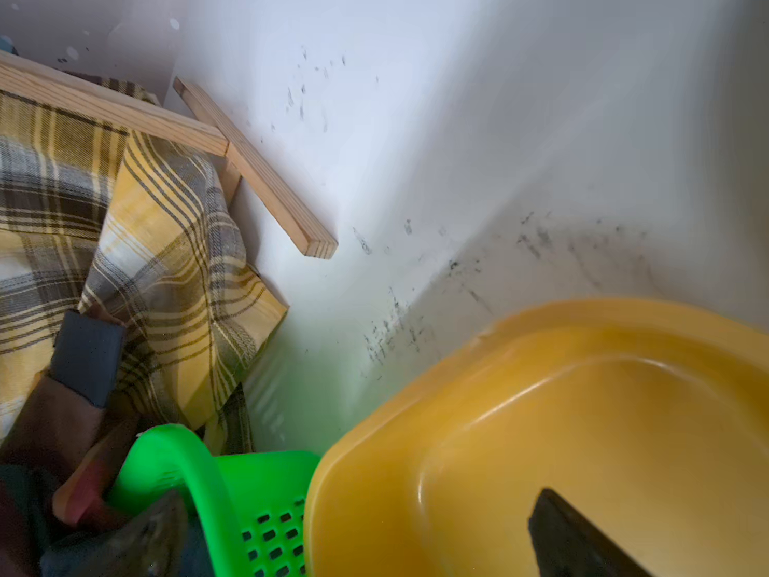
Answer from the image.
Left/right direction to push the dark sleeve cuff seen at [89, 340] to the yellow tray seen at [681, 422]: right.
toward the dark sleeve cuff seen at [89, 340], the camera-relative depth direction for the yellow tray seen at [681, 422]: farther
